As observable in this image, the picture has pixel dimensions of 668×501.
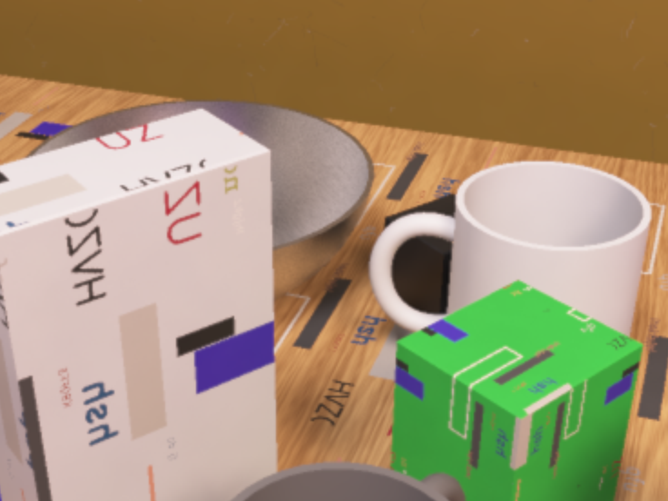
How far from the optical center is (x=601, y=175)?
520mm

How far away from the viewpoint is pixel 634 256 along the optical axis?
47.9 centimetres

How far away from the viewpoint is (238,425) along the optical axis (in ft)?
1.277

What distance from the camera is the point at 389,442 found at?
1.631 ft

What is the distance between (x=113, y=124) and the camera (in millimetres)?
646

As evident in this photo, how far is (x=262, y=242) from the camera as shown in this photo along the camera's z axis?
0.361 meters

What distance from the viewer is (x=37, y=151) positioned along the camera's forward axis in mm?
603

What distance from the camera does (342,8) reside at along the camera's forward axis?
0.821 meters
